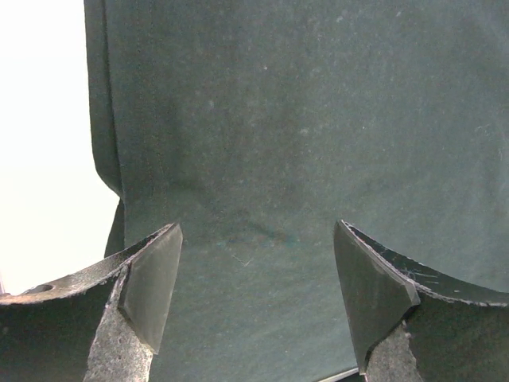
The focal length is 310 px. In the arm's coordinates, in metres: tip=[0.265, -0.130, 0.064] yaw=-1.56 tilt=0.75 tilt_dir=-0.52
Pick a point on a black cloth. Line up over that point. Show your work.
Black cloth: pixel (303, 118)
Spot straight below the gripper: (218, 201)
Offset right in the picture ≈ 0.061 m
Offset up in the picture ≈ 0.050 m
Picture right, in the arm's axes = (cos(yaw), sin(yaw)) = (cos(-1.56), sin(-1.56)) = (0.011, -1.000)
Picture up, in the arm's axes = (-sin(yaw), cos(yaw)) = (1.000, 0.011)
Move = offset right * picture right + offset up * picture up = 0.061 * (0.011, -1.000) + 0.050 * (1.000, 0.011) = (0.051, -0.060) m
Target = tip + move = (0.265, -0.130) + (0.051, -0.060) = (0.316, -0.190) m
Distance to move = sqrt(0.051^2 + (-0.060)^2) = 0.079 m
Lined up before moving (within 0.02 m)? 0.079 >= 0.02, so no
